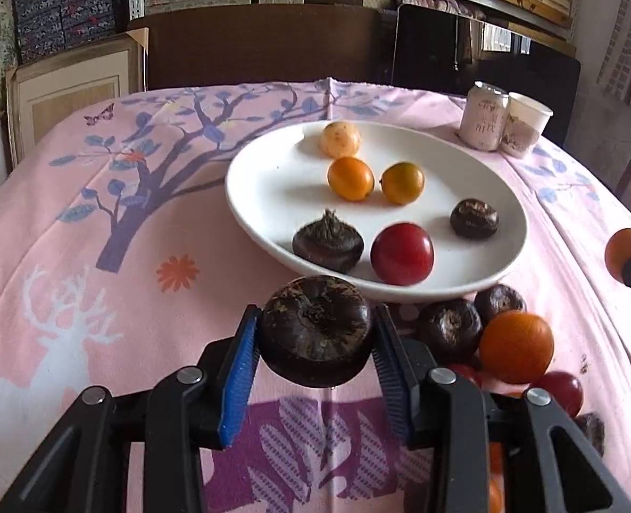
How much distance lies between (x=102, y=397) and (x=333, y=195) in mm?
248

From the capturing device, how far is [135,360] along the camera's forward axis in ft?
0.548

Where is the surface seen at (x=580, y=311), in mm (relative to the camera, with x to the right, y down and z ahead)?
(226, 51, 209)

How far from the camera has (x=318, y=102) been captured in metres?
0.455

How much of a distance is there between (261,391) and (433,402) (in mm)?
116

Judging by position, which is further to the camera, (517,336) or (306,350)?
(517,336)

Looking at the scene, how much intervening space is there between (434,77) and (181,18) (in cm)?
91.3

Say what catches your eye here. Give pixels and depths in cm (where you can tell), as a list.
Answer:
- dark brown water chestnut (317, 336)
- white oval plate (266, 160): 30.1 cm
- red fruit (402, 254): 18.9 cm

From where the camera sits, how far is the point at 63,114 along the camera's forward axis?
33.15 inches

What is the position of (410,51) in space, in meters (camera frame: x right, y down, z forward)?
(0.326, -0.692, 0.922)

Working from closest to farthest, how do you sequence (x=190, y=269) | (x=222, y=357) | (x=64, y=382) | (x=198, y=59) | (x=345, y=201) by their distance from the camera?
(x=222, y=357) → (x=64, y=382) → (x=190, y=269) → (x=345, y=201) → (x=198, y=59)

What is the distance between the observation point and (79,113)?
438 millimetres

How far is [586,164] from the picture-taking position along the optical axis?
3.594ft

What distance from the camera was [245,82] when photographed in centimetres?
99.7

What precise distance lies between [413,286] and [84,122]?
0.538 m

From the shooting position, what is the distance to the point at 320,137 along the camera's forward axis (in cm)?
33.9

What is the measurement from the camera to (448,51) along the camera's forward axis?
3.022 feet

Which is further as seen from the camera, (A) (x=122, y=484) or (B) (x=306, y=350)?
(B) (x=306, y=350)
